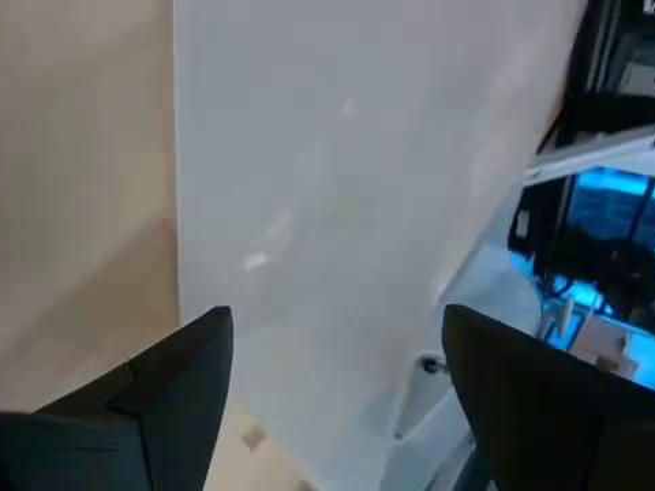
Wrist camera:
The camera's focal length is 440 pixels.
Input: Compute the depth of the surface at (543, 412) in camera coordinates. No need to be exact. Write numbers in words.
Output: seven centimetres
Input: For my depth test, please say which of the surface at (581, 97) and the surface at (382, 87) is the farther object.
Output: the surface at (581, 97)
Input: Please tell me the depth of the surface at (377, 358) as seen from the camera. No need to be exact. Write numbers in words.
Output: twenty-nine centimetres
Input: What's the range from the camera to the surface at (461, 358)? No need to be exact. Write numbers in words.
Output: ten centimetres
